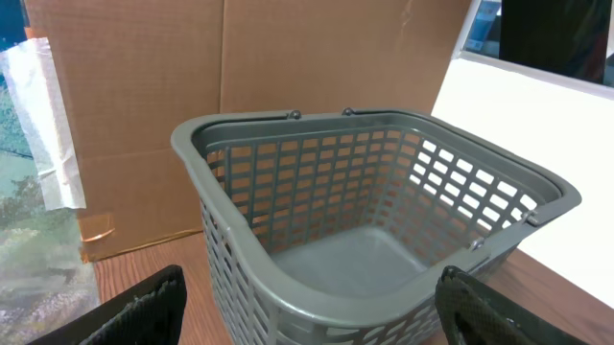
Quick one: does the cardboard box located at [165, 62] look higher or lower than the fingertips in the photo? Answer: higher
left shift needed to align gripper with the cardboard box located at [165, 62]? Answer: yes
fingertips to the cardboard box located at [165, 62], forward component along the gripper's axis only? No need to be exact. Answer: 0.36 m
